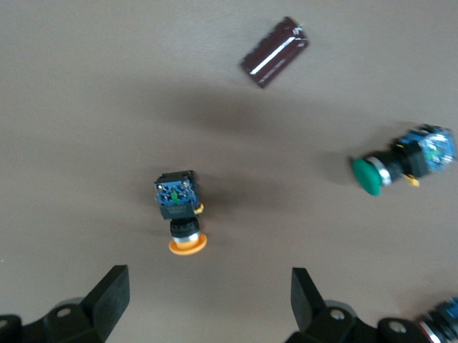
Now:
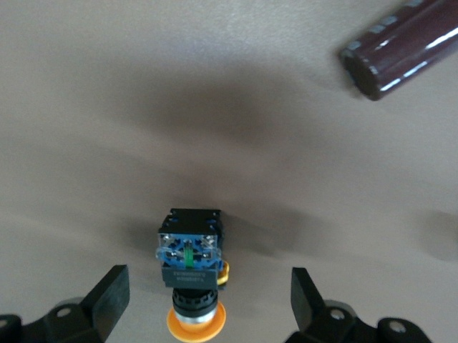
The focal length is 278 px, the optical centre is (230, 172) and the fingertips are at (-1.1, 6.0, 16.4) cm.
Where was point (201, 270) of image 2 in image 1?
[183, 204]
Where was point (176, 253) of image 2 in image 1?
[167, 196]
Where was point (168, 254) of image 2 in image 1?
[162, 196]
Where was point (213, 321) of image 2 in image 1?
[197, 241]
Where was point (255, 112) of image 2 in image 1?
[204, 105]
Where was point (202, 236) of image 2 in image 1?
[180, 182]
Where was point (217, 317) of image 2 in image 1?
[200, 239]
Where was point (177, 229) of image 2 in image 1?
[165, 180]
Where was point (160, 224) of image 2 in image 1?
[155, 180]
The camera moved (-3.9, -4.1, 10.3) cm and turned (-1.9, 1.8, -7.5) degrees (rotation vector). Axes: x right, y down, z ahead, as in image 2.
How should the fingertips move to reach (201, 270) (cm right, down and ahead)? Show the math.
Match in image 1: (183, 204)
Lens distortion: small
Corrected for the turn = (183, 204) rotated by (1.9, -1.8, 7.5) degrees = (171, 188)
Shift in y = 188 - 270 = -82 px
Pixels from centre = 188 - 172 = 16 px
Depth = (focal length · move down - pixels from centre · move ahead) / shift = (278 · (-4.1) - 16 · 10.3) / (-82) = (-1139.8 - 164.8) / (-82) = -1304.6 / (-82) = 15.9 cm
Right of the camera = (x - centre x) · depth / focal length = (201 - 230) · 15.9 / 278 = -1.7 cm
Down from the camera = (y - centre y) · depth / focal length = (270 - 172) · 15.9 / 278 = 5.6 cm
From the fingertips = (right, down, depth) - fingertips = (-1.7, 5.6, 15.9) - (-1.1, 6.0, 16.4) = (-0.6, -0.4, -0.5) cm
If I closed now, would that point be between the fingertips? yes
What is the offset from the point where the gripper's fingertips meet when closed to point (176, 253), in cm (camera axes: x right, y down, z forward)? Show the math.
Match in image 1: (167, 196)
Lens distortion: small
Corrected for the turn = (167, 196) rotated by (1.9, -1.8, 7.5) degrees = (156, 178)
Shift in y = 178 - 253 = -75 px
Pixels from centre = 178 - 172 = 6 px
Depth = (focal length · move down - pixels from centre · move ahead) / shift = (278 · (-4.1) - 6 · 10.3) / (-75) = (-1139.8 - 61.8) / (-75) = -1201.6 / (-75) = 16.0 cm
Right of the camera = (x - centre x) · depth / focal length = (176 - 230) · 16.0 / 278 = -3.1 cm
Down from the camera = (y - centre y) · depth / focal length = (253 - 172) · 16.0 / 278 = 4.7 cm
From the fingertips = (right, down, depth) - fingertips = (-3.1, 4.7, 16.0) - (-1.1, 6.0, 16.4) = (-2.0, -1.3, -0.4) cm
If I closed now, would that point be between the fingertips? maybe
